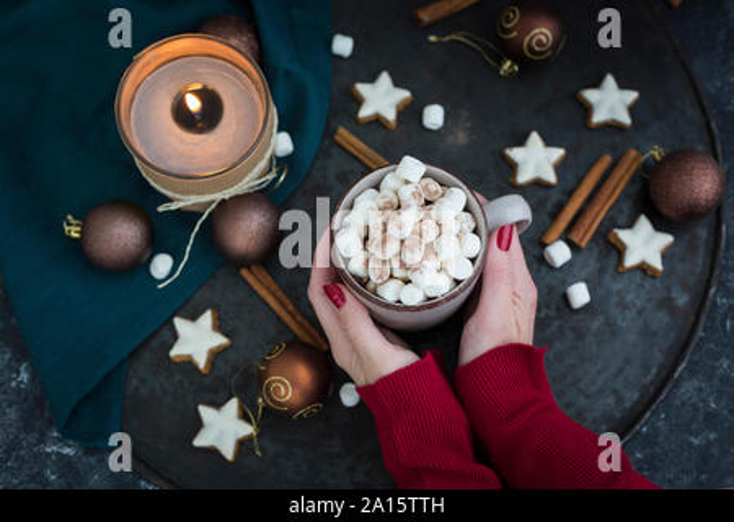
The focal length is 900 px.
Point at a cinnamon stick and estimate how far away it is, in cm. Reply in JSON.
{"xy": [605, 198], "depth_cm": 64.6}
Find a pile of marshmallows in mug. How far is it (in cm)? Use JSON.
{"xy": [410, 237], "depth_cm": 51.5}
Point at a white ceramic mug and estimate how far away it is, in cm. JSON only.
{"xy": [465, 287], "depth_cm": 52.9}
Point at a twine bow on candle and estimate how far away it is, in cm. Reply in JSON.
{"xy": [217, 198], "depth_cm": 60.8}
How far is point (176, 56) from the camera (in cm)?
60.8
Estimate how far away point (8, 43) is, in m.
0.66
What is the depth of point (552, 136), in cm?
66.1
